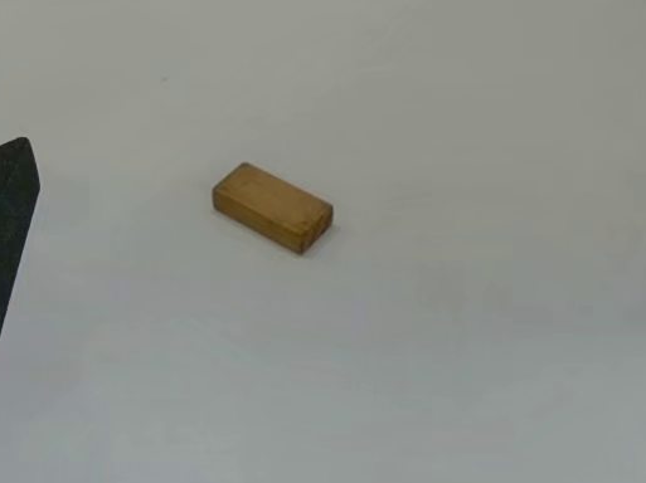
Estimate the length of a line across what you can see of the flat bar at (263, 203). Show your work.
True size ~ 6.0 cm
Endpoints: (219, 181), (322, 233)
Size in the image = sqrt((322 - 219)**2 + (233 - 181)**2) = 115 px
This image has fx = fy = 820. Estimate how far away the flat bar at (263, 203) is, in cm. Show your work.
Distance = focal length * true size / size in the image = 820 * 6.0 / 115 = 42.8 cm
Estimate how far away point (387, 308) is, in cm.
36.6
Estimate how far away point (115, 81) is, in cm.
50.8
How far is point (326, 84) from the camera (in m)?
0.503
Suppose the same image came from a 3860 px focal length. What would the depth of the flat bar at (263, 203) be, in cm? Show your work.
Distance = focal length * true size / size in the image = 3860 * 6.0 / 115 = 201.4 cm
